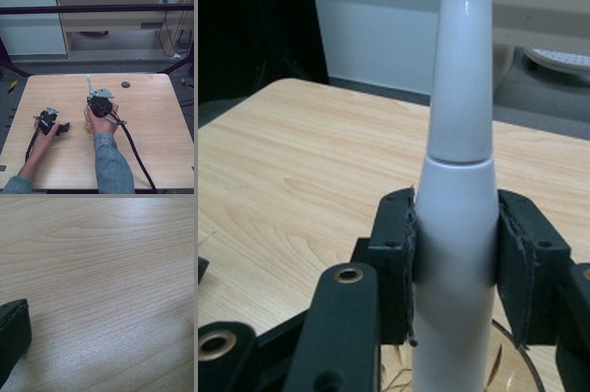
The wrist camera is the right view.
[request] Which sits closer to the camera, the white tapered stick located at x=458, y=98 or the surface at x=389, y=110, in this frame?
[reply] white tapered stick located at x=458, y=98
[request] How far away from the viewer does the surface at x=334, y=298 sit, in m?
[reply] 0.065
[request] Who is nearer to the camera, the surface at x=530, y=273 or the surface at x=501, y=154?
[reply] surface at x=530, y=273
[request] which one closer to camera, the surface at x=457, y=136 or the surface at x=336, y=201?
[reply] surface at x=457, y=136
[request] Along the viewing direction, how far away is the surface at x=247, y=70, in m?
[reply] 1.435
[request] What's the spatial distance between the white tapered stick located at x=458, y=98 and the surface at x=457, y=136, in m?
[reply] 0.009
